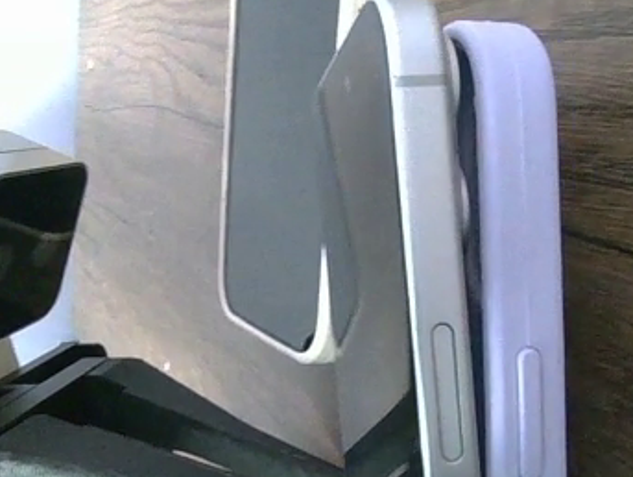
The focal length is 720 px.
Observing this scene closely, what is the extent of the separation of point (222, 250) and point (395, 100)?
15.3cm

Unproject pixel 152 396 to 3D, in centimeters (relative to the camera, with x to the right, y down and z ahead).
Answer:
(-4.2, 4.1, 18.3)

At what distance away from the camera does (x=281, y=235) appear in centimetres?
19.5

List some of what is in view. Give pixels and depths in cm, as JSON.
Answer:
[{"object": "lilac case", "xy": [523, 346], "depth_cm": 9.3}]

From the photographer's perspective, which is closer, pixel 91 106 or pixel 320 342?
pixel 320 342

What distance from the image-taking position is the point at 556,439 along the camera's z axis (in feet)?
0.307

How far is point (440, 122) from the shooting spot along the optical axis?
0.093 meters

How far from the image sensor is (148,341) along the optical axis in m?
0.367

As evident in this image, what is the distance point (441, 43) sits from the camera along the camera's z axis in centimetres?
9.4

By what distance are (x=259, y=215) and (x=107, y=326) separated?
0.281 m

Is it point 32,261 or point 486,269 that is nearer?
point 486,269

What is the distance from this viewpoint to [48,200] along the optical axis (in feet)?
0.539

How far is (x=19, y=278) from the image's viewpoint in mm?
163

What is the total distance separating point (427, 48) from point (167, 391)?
12.4 cm

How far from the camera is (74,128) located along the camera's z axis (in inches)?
22.22

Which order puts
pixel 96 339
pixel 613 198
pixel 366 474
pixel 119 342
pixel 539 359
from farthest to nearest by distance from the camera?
pixel 96 339 > pixel 119 342 > pixel 366 474 > pixel 613 198 > pixel 539 359

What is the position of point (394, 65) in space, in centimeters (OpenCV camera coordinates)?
(1.0, -2.2, 9.4)

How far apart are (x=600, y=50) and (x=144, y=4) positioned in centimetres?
30.2
